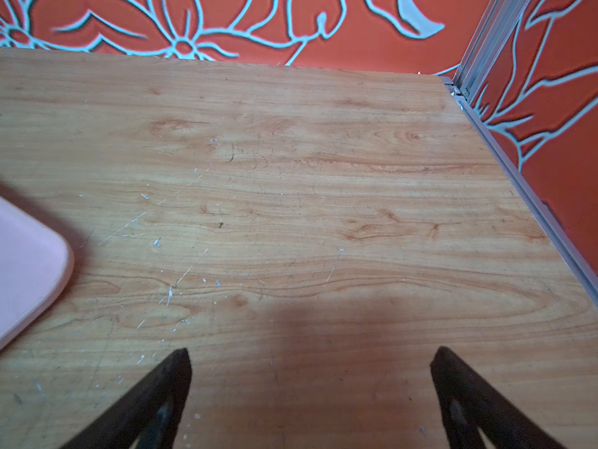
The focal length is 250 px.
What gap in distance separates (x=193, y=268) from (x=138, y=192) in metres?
0.091

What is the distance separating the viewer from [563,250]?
8.32 inches

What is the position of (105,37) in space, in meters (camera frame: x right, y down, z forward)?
(-0.288, -0.260, 0.383)

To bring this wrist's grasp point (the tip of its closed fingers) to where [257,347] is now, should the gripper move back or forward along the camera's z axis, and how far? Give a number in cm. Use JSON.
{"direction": "forward", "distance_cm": 6.0}

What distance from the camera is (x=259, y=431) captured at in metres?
0.134

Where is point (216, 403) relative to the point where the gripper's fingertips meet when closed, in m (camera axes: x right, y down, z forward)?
(-0.050, 0.041, 0.044)

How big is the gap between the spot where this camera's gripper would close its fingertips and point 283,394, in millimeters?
63

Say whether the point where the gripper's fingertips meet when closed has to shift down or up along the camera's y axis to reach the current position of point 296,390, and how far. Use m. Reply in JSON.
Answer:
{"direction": "down", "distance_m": 0.039}

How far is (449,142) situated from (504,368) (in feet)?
0.739

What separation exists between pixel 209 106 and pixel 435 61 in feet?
1.216

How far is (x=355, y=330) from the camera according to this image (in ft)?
0.536

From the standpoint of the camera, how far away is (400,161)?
26.2 centimetres

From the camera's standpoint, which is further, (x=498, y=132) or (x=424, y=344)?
(x=498, y=132)

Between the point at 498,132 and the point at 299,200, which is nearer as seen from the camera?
the point at 299,200

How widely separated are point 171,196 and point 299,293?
136mm

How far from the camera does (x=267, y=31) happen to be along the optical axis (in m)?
0.377

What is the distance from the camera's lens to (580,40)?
23.8 cm

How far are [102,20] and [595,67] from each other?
60.1 cm

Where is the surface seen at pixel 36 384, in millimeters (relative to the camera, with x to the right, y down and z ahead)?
(-141, 80, 144)

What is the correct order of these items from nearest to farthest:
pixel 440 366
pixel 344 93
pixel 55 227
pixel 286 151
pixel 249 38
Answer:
pixel 440 366, pixel 55 227, pixel 286 151, pixel 344 93, pixel 249 38

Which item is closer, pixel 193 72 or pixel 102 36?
pixel 193 72

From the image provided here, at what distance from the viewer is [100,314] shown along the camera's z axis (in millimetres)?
165

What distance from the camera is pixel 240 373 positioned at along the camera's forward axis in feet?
0.488

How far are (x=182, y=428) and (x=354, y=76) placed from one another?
0.407 metres

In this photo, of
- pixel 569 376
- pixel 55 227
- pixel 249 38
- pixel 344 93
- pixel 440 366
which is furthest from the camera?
pixel 249 38

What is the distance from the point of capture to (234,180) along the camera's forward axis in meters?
0.236

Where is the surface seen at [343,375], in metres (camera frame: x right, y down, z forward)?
(0.027, 0.083, 0.149)
